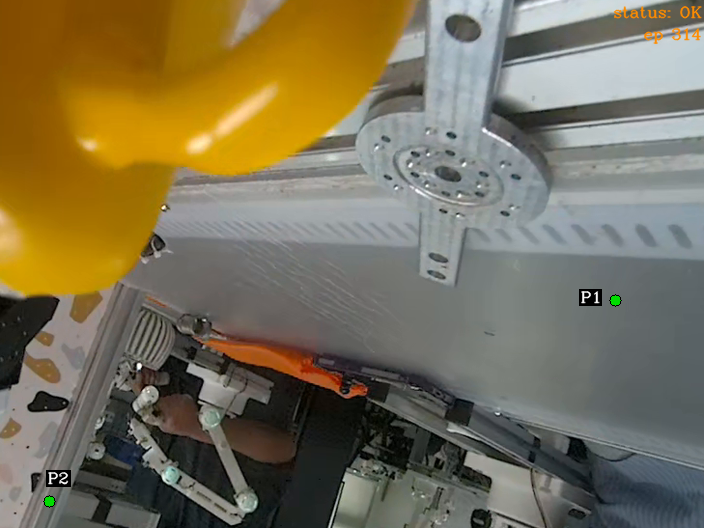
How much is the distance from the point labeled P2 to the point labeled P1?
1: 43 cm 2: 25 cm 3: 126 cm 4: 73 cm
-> 4
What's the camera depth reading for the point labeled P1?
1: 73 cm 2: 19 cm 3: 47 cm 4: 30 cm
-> 4
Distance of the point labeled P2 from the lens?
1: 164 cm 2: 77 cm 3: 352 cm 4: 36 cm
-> 2
